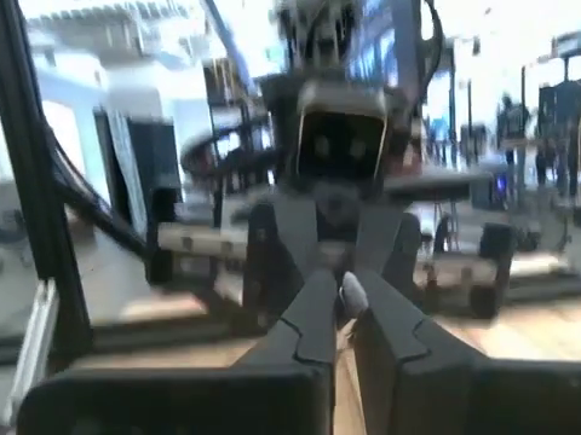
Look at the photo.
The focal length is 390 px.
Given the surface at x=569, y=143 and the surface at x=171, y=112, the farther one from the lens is the surface at x=171, y=112.
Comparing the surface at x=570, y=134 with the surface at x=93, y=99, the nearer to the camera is the surface at x=570, y=134.
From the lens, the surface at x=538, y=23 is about 4.05 m away.
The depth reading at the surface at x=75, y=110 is 4.60 m.
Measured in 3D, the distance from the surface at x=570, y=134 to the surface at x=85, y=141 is 5.37 m.
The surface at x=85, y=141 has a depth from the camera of 4.65 m.
